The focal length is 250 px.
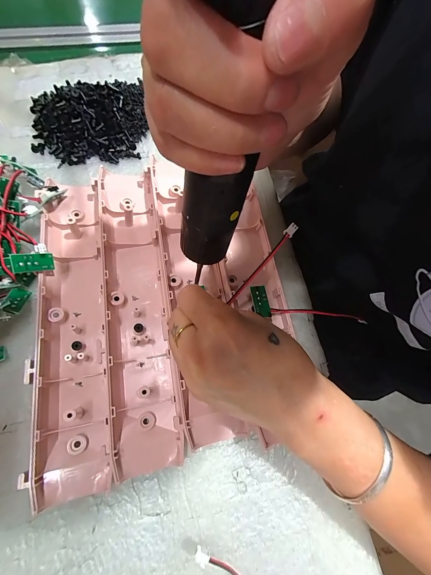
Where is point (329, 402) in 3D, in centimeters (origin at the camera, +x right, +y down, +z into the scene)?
(6.7, 6.9, 14.2)

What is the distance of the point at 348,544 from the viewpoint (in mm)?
169

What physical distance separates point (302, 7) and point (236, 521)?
0.270 metres

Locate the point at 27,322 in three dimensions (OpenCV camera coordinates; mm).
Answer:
(-169, 33, 230)

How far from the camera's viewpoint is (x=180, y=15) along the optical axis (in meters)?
0.073

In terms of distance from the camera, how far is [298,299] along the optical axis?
237 mm

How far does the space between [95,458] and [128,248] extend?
7.13 inches

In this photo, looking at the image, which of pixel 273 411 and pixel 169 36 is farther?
pixel 273 411

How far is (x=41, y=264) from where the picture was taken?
8.49 inches

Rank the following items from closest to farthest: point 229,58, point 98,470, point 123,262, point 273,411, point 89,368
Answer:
1. point 229,58
2. point 273,411
3. point 98,470
4. point 89,368
5. point 123,262

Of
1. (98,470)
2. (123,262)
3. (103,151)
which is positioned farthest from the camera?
(103,151)

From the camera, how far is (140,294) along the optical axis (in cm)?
23.8

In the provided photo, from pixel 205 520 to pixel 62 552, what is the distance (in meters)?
0.103

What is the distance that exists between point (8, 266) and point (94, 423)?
0.494ft

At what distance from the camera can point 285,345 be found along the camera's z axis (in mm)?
147

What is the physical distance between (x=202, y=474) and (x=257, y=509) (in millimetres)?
48

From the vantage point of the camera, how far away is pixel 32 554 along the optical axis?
17.0 cm

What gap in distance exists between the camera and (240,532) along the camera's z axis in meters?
0.174

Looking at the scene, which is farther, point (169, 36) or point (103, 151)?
point (103, 151)

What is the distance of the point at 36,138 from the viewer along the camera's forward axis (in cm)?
30.2

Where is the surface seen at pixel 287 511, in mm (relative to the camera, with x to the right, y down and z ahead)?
(55, 170, 178)

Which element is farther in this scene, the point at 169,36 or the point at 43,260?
the point at 43,260

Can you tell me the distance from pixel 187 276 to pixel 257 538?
0.215 m
